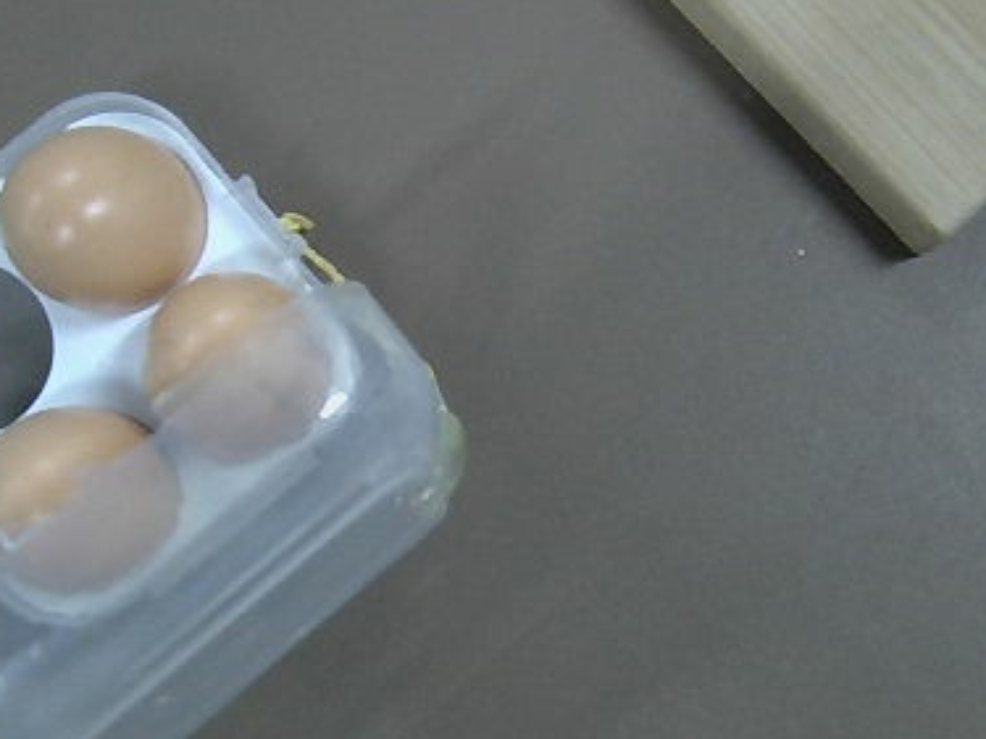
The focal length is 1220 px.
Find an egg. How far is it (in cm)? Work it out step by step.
Pixel: (101, 206)
Endpoints: (35, 285), (169, 151)
Size in pixels = sqrt((169 - 35)^2 + (285 - 151)^2) = 190 px
Real size ≈ 4.3 cm
Distance from the camera = focal length * real size / size in pixels = 1220 * 4.3 / 190 = 27.6 cm
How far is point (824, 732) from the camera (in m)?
0.313
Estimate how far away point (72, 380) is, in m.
0.287
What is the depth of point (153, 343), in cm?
26.7
